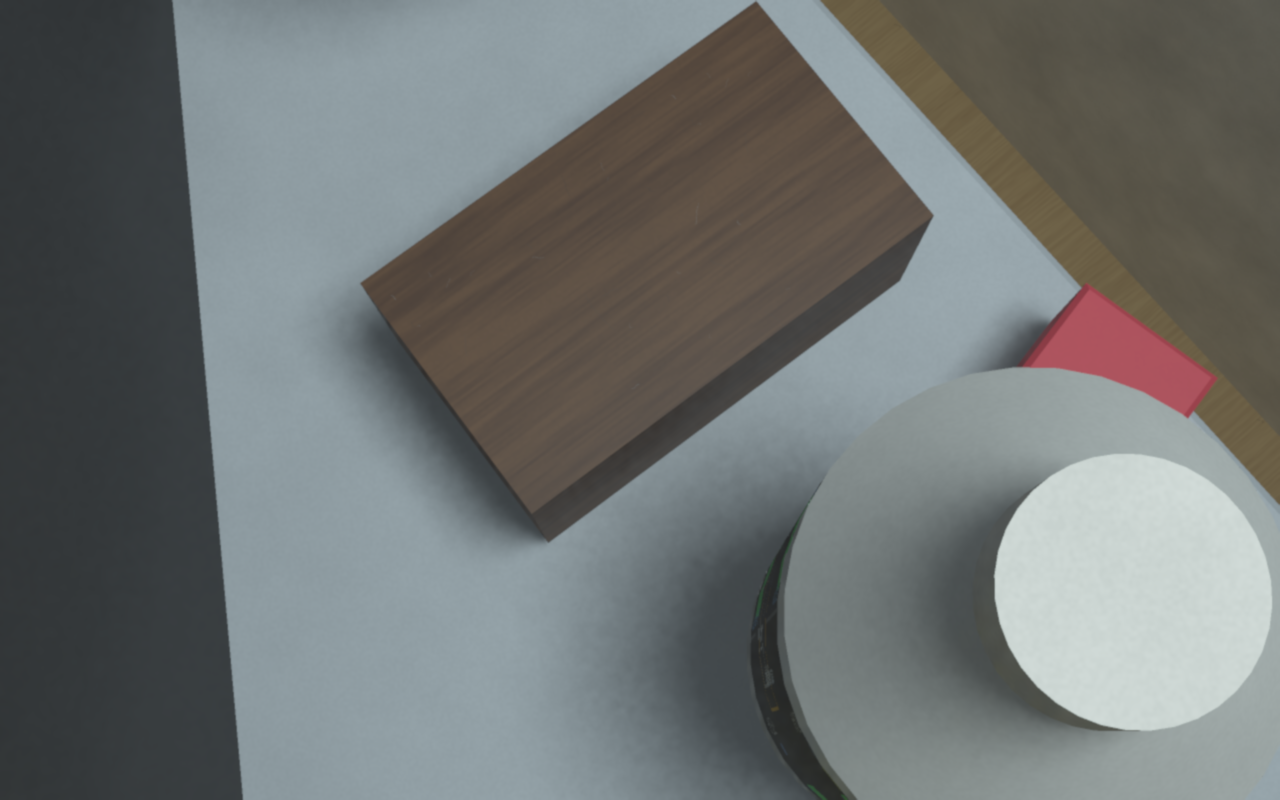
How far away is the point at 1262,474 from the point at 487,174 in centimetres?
90.7

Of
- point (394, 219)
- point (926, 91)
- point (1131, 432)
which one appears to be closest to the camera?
point (1131, 432)

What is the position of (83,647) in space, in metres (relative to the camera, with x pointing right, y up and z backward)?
(-0.080, -0.036, -0.237)

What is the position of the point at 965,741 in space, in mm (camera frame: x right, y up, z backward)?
(40, -42, -201)

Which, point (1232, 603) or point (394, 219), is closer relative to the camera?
point (1232, 603)

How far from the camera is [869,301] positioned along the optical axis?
330 millimetres

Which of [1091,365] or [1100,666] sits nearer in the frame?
[1100,666]

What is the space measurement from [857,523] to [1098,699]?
0.047 meters

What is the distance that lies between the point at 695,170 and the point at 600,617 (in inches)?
3.51

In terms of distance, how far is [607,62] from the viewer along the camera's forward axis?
34.4cm

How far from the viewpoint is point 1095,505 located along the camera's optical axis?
0.181 metres

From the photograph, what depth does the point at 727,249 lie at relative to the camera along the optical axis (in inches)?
11.46

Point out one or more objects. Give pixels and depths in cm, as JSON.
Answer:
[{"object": "bottle", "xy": [1024, 605], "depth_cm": 17.9}]

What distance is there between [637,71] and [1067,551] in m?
0.190

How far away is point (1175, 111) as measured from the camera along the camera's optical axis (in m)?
0.950

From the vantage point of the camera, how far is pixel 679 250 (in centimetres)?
29.1

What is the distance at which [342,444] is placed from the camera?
32.8 centimetres

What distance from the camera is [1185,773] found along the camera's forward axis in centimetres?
20.4
